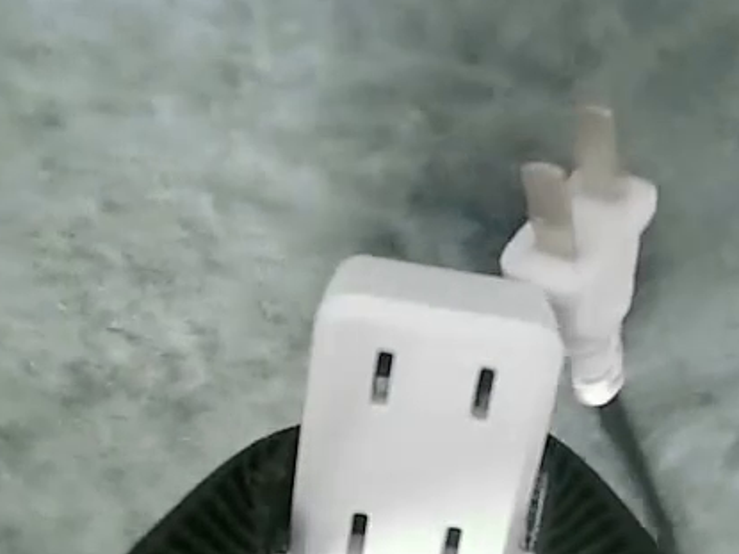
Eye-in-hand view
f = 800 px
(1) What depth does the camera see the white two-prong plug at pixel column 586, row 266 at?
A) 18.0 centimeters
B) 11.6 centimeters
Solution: B
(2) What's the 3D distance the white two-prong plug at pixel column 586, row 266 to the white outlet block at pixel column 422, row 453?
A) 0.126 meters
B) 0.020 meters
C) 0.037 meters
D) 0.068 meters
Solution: C
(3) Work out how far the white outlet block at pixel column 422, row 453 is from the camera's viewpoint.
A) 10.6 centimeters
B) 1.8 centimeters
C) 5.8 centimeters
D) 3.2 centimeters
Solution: A
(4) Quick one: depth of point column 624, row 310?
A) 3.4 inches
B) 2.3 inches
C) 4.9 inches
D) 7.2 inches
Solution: C
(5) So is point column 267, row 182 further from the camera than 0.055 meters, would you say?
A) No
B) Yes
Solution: B
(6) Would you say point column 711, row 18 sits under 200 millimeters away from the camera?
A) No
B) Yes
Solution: B
